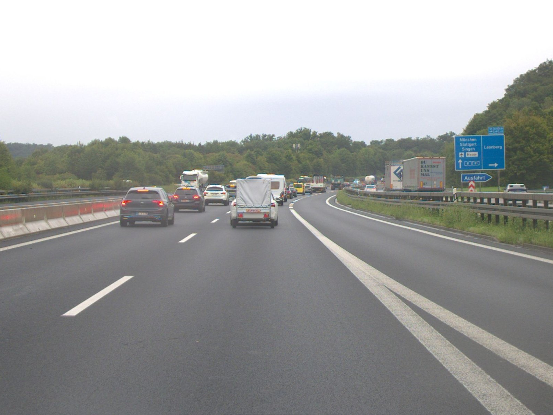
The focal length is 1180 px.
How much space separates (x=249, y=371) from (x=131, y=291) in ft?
24.1

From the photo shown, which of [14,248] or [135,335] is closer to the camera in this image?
[135,335]

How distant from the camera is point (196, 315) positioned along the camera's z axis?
13726 millimetres

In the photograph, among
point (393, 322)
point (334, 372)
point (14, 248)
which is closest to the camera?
point (334, 372)

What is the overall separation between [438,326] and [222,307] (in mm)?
3149

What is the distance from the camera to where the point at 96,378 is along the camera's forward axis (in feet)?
30.9

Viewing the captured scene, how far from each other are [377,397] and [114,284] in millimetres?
9961

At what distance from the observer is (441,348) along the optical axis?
11.3 meters

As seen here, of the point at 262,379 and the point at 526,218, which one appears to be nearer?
the point at 262,379

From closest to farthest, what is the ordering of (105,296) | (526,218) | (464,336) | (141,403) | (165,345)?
(141,403) → (165,345) → (464,336) → (105,296) → (526,218)

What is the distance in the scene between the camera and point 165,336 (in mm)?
11908

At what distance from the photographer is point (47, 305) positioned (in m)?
15.1

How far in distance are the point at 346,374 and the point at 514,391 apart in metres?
1.44

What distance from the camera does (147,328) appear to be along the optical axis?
1286cm

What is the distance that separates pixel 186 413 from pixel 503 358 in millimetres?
3882

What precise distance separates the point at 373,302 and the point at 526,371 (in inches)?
236

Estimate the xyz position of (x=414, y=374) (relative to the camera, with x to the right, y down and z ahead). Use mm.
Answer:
(1131, 1362, 9714)

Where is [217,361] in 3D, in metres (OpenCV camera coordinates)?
(-0.51, 1.32, 10.24)

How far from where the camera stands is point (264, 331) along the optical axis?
485 inches

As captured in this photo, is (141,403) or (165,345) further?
(165,345)

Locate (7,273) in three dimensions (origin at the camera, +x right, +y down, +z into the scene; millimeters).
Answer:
(-4578, 1118, 20195)

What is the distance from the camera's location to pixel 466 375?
969 centimetres

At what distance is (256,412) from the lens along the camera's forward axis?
803 cm
